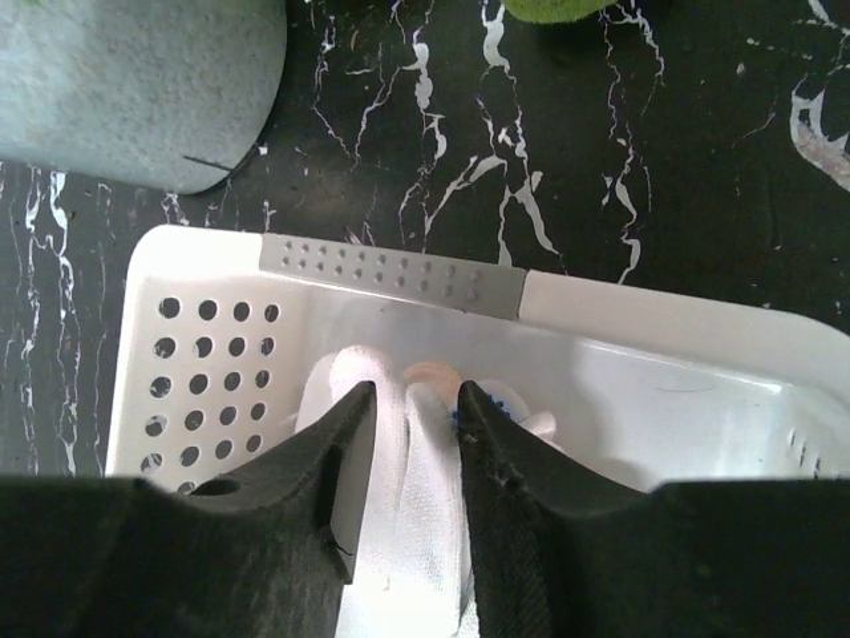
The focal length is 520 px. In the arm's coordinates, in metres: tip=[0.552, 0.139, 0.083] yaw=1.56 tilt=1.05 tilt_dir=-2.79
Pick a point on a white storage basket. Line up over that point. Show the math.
White storage basket: pixel (662, 386)
Spot straight below the gripper: (429, 392)
Error right in the picture ≈ 0.058 m
Error up in the picture ≈ 0.003 m
Picture right, in the arm's axes = (cos(yaw), sin(yaw)) = (cos(1.56), sin(1.56)) = (0.011, 1.000)
Picture up, in the arm's axes = (-sin(yaw), cos(yaw)) = (-1.000, 0.011)
Move = error right · picture right + error up · picture up = 0.058 · (0.011, 1.000) + 0.003 · (-1.000, 0.011) = (-0.002, 0.058) m
Target = tip + move = (0.552, 0.139) + (-0.002, 0.058) = (0.550, 0.197) m
Distance to move = √((-0.002)² + 0.058²) = 0.058 m
Already lined up (within 0.02 m)? 0.058 ≥ 0.02, so no
